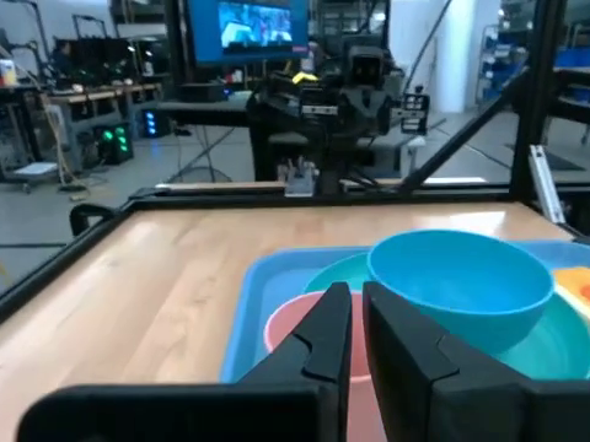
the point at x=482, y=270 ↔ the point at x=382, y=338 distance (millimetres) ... 330
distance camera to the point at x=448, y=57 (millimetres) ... 4540
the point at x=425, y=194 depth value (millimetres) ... 741
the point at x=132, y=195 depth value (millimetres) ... 788
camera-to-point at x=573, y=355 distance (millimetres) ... 309
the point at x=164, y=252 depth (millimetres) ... 589
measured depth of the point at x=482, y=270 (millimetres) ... 371
